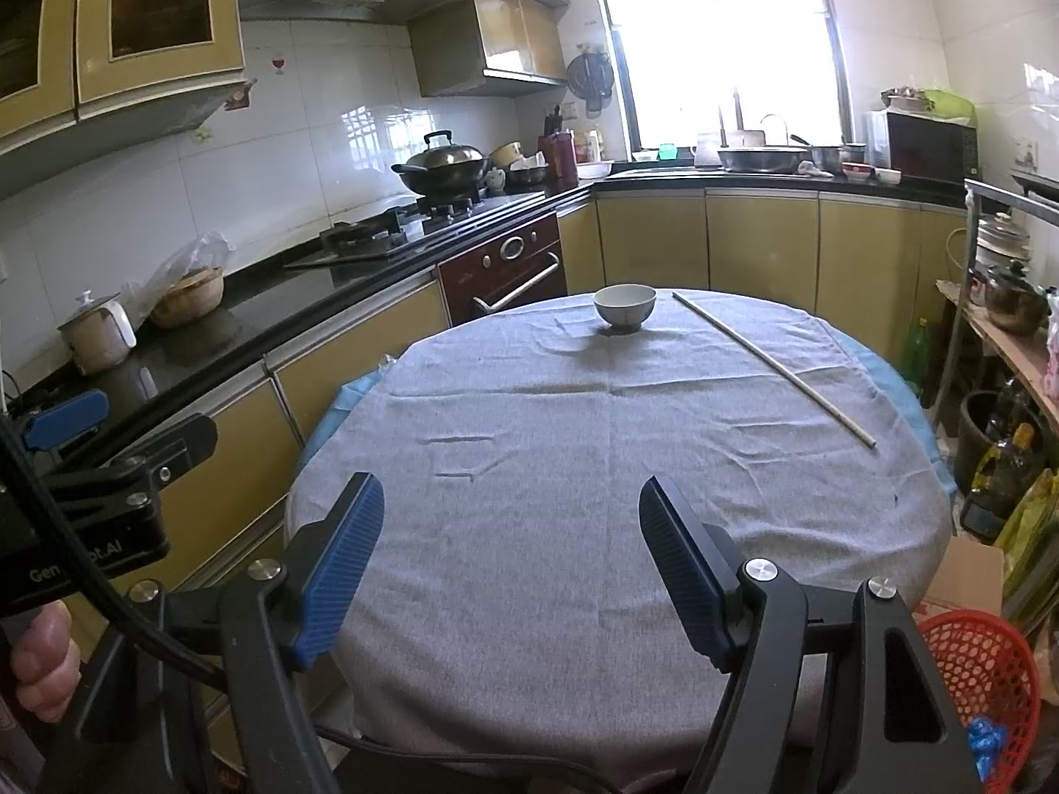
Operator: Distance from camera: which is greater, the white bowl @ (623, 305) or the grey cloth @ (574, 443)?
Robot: The white bowl
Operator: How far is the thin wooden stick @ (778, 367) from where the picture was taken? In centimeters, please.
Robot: About 56.4 centimeters
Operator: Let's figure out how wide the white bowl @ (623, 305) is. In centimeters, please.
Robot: About 9.9 centimeters
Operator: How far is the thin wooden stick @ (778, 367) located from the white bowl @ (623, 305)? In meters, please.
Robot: About 0.274 meters
